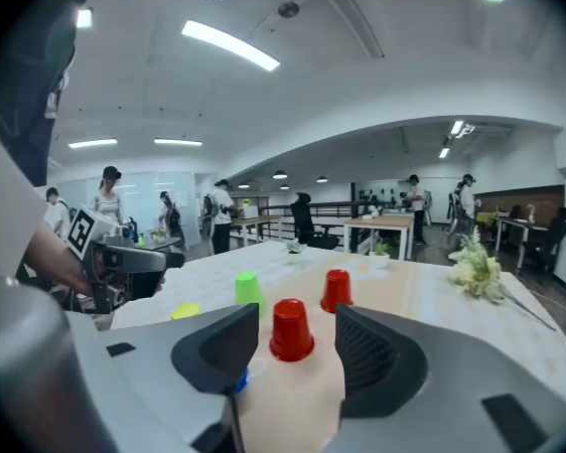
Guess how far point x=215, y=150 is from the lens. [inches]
Somewhere near 191.9 in.
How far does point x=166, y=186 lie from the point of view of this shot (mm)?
About 4007 mm.
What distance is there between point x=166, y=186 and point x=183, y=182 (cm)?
About 54.7 cm, straight-line.
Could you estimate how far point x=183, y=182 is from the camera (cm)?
It's 436.5 cm away.
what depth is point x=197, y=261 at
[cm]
The depth is 67.8 cm.
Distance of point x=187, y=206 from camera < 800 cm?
yep
